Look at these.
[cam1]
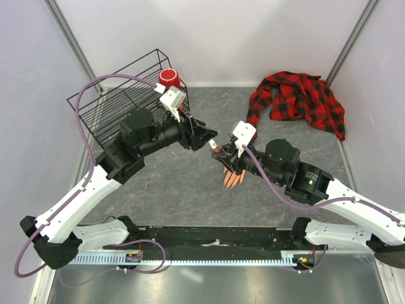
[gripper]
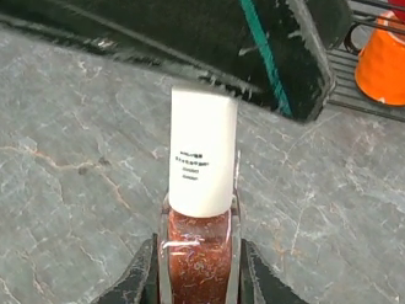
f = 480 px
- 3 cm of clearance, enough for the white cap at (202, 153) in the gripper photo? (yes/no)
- yes
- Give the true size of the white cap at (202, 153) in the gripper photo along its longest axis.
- 2.9 cm
